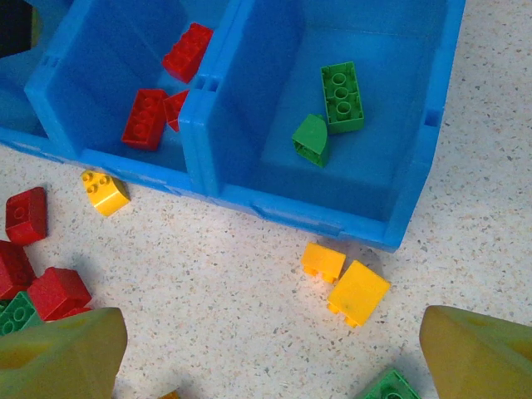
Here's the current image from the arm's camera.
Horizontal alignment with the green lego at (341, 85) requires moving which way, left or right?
Right.

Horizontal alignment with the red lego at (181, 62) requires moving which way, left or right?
Left.

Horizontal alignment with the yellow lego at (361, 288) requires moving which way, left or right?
Right.

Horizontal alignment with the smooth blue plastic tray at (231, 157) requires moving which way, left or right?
Left.

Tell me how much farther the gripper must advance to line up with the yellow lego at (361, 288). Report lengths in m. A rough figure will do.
Around 0.12m.

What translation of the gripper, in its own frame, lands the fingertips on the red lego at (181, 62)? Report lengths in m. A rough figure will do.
Left: 0.10m, up: 0.05m, forward: 0.32m.

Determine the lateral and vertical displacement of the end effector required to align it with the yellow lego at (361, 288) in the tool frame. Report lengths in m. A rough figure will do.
Right: 0.07m, down: 0.09m.

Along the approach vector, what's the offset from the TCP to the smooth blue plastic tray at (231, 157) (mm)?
Around 186mm.

